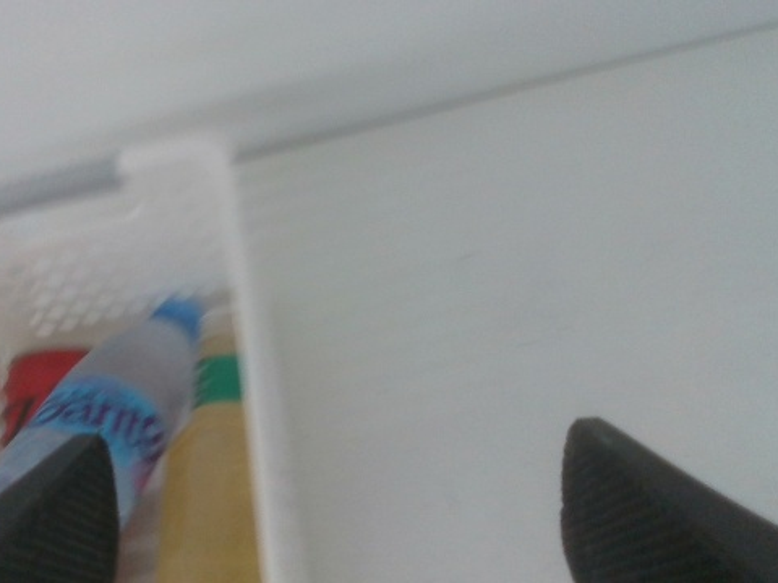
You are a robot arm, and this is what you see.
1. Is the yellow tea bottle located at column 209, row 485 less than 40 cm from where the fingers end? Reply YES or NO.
YES
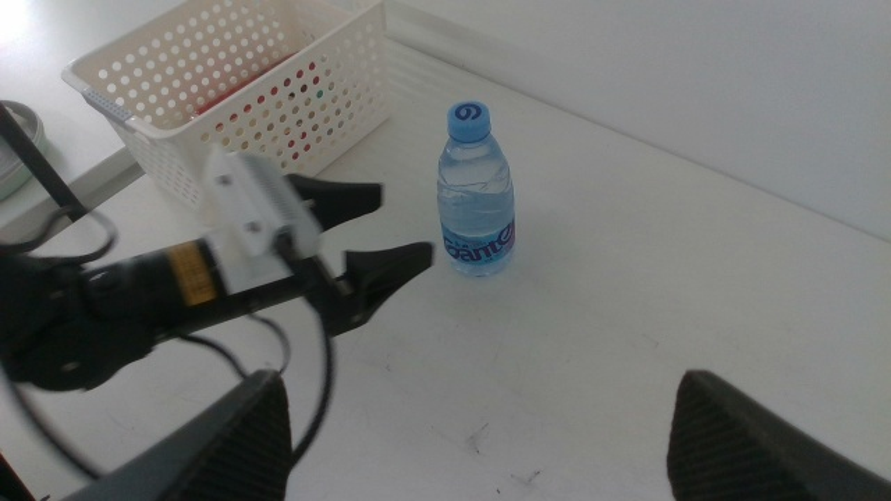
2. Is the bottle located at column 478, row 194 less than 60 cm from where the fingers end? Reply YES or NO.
YES
